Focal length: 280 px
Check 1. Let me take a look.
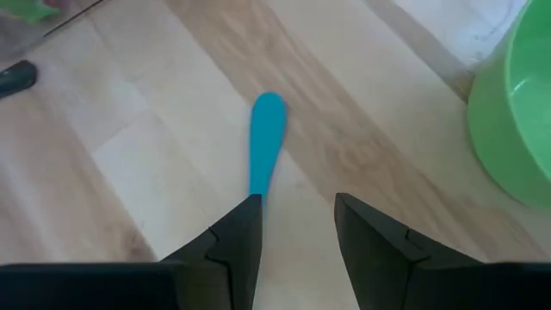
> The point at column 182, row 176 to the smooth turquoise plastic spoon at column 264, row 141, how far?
49 millimetres
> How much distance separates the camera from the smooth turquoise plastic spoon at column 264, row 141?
151 millimetres
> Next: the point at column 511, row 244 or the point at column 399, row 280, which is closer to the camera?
the point at column 399, row 280
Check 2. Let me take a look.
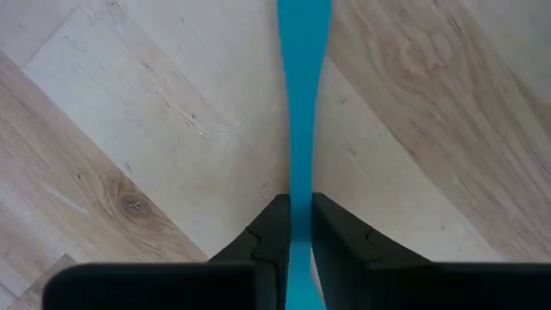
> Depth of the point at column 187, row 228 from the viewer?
113 millimetres
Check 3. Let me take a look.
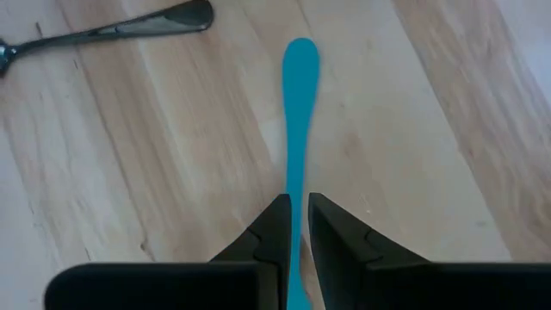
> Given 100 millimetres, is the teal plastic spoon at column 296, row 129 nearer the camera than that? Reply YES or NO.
NO
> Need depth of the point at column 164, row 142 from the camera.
147 millimetres
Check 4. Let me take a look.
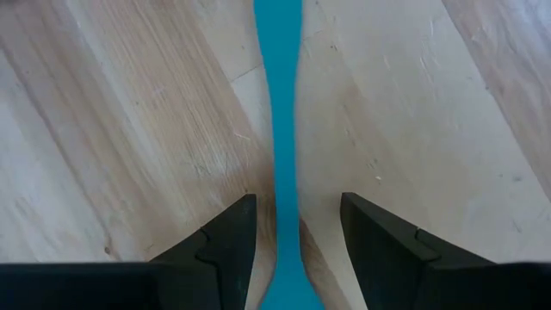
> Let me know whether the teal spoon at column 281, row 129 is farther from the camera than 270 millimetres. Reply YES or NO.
NO
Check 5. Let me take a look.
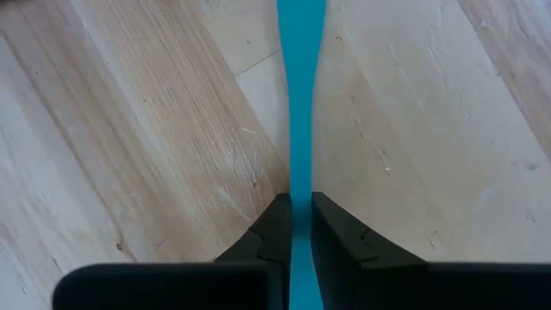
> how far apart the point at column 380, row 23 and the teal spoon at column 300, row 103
43 millimetres
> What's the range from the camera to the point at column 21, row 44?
118 millimetres
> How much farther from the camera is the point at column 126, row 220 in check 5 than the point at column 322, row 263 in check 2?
31 millimetres
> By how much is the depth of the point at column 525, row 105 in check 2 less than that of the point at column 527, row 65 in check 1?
47 millimetres
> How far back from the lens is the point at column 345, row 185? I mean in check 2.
109 millimetres
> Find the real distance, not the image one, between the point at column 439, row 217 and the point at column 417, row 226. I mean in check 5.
9 millimetres
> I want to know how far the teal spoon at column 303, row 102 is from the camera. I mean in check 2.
102 millimetres
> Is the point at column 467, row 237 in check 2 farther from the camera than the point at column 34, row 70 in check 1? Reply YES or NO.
NO
